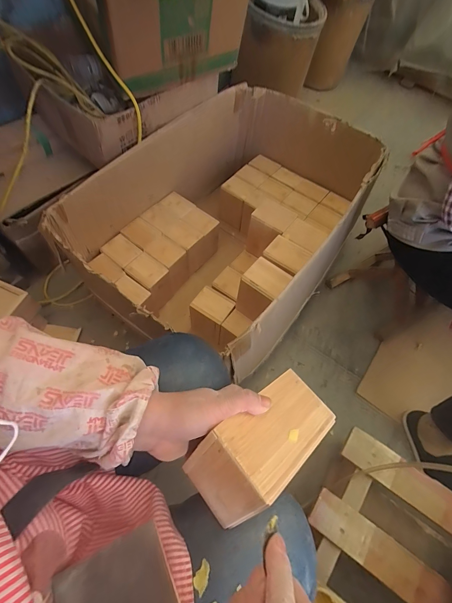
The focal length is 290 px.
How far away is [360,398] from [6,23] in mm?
1299

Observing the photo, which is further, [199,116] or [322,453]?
[199,116]

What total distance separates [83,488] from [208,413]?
175mm

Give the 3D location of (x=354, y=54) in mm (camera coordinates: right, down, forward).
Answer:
(797, -1530, 1812)

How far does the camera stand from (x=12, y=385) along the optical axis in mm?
258

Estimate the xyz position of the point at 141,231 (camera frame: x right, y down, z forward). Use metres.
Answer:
(-0.257, -0.212, 0.890)

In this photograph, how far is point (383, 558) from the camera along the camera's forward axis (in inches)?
21.74

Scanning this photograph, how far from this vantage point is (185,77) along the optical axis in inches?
29.99

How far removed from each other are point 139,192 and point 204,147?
29.7 centimetres

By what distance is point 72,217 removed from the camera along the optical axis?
71.6cm

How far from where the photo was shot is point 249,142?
3.626ft

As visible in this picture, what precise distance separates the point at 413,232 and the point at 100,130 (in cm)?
79.1

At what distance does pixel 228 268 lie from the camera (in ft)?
2.724

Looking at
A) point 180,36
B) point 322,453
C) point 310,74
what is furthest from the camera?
point 310,74

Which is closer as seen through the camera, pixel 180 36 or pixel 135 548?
pixel 135 548

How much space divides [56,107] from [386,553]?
47.79 inches

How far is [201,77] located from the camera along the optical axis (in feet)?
2.624

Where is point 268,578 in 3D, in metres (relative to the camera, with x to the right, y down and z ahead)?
(0.030, 0.193, 0.204)

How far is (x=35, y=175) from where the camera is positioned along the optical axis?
0.858 m

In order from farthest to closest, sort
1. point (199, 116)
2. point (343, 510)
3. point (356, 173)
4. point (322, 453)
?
point (356, 173) → point (199, 116) → point (322, 453) → point (343, 510)

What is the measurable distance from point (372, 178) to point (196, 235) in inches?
20.07

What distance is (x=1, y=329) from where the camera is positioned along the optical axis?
0.956 feet
